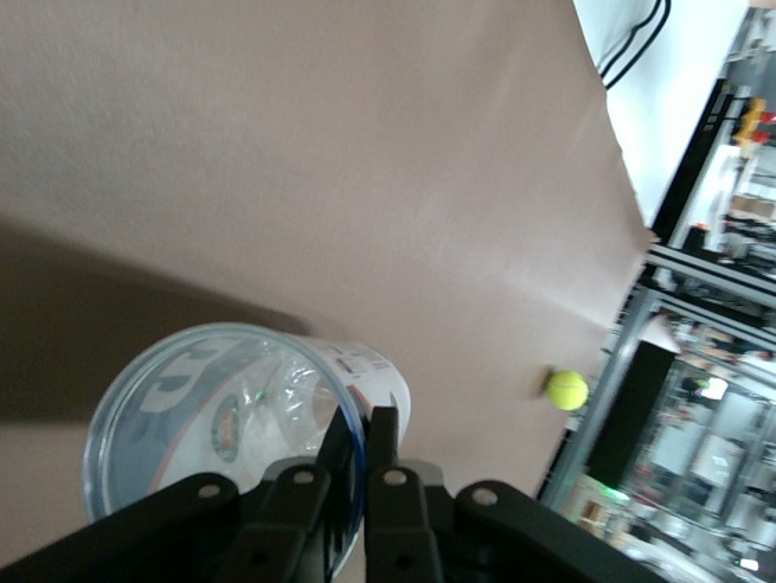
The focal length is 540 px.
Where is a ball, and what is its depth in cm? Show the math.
Pixel: (565, 388)
Edge pixels: (545, 390), (587, 390)
Size in the image = 587 - 545 = 42 px
Physical size: about 6.9 cm
Depth = focal length * physical size / size in the image = 540 * 6.9 / 42 = 88.7 cm
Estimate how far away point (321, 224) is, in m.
0.320
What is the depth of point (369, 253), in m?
0.369
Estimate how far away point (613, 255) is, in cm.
100.5
